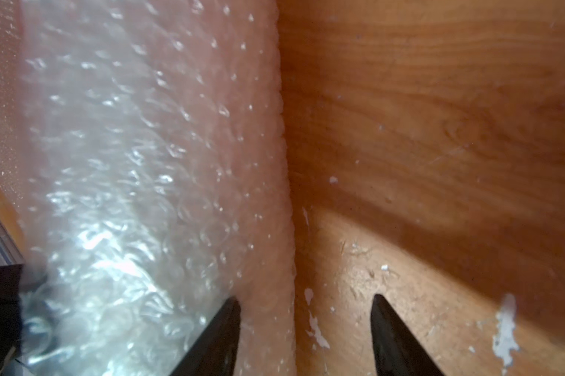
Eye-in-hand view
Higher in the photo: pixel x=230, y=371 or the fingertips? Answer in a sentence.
The fingertips are higher in the photo.
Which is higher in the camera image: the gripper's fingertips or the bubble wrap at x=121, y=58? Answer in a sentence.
In the camera image, the bubble wrap at x=121, y=58 appears higher than the gripper's fingertips.
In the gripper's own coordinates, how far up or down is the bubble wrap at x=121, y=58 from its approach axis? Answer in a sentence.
For the arm to point straight at the bubble wrap at x=121, y=58, its up/down shift in the gripper's frame is 8.2 cm up.
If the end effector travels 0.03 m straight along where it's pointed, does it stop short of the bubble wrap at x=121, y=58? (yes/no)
no
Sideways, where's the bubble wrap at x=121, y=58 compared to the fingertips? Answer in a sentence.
Measured left/right from the fingertips, the bubble wrap at x=121, y=58 sits 5.6 cm left.
